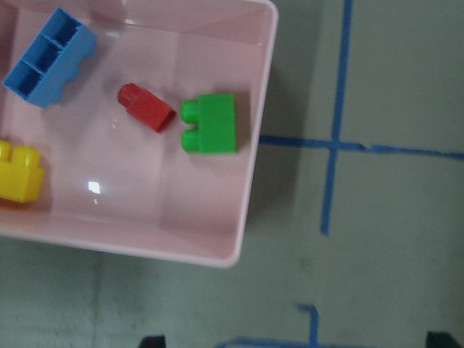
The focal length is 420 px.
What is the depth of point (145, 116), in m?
0.447
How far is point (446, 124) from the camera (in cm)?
47.0
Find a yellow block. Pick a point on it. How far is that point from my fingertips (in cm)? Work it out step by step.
Where the fingertips would meet: at (293, 343), depth ≈ 16.0 cm
Yellow block: at (1, 173), depth ≈ 43.5 cm
Ahead = object depth - fingertip depth = 43.5 - 16.0 = 27.5 cm
Right of the fingertips ≈ -27.9 cm
Down from the fingertips ≈ -7.6 cm
Straight-line distance = √(ahead² + right² + down²) = √(27.5² + (-27.9)² + (-7.6)²) = 39.9 cm
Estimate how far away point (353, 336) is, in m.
0.484
